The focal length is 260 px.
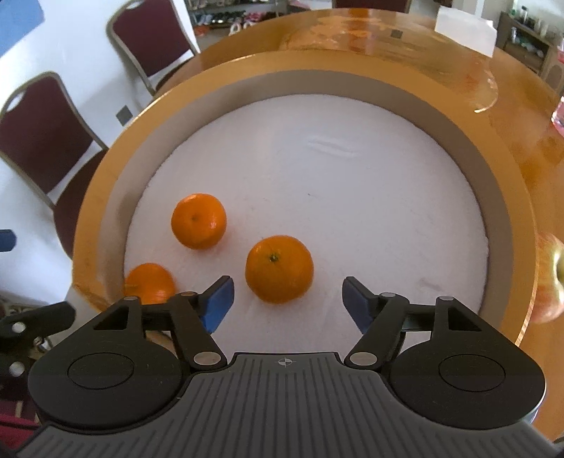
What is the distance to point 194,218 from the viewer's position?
194mm

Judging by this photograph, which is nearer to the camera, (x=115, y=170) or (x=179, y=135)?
(x=115, y=170)

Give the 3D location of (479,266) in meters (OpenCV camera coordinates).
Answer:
(0.169, 0.033, 0.180)

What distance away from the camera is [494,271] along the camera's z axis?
0.544ft

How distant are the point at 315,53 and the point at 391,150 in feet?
0.461

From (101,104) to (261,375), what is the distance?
1.421 metres

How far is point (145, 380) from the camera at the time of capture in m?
0.048

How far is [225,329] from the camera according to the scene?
19.1 centimetres

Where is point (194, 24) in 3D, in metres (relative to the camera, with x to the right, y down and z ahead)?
(-1.132, -2.569, 2.475)

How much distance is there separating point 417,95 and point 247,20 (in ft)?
9.649

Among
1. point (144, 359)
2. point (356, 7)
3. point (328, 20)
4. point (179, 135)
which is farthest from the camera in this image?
point (356, 7)

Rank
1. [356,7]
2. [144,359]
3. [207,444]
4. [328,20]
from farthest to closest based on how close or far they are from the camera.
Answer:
1. [356,7]
2. [328,20]
3. [144,359]
4. [207,444]

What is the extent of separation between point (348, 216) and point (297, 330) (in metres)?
0.103

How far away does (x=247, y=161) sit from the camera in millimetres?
263

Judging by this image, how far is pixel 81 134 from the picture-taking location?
80.9 centimetres

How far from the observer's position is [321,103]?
0.288 m

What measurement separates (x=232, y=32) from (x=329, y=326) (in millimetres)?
2945

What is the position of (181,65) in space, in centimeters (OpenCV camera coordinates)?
(-53.8, -85.8, 113.0)

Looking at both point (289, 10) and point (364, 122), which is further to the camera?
point (289, 10)

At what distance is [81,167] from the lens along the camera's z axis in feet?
2.828

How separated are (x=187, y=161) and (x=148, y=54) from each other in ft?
4.027

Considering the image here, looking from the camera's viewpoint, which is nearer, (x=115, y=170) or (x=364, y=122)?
(x=115, y=170)

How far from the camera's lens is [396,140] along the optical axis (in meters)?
0.251
